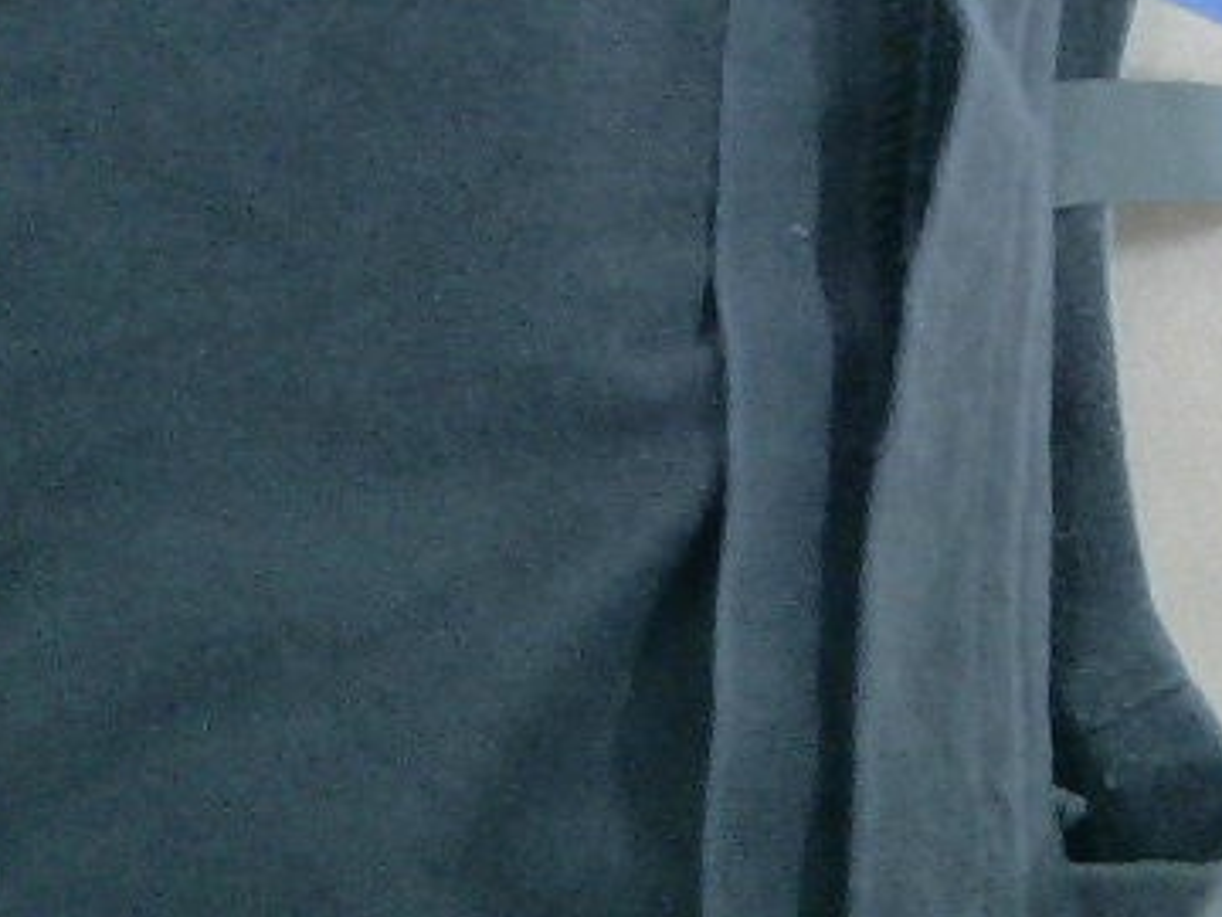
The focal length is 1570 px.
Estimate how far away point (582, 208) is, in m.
0.173
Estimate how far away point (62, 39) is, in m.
0.156
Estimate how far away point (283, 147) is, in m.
0.163
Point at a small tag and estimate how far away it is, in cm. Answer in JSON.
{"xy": [1162, 147], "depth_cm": 20.4}
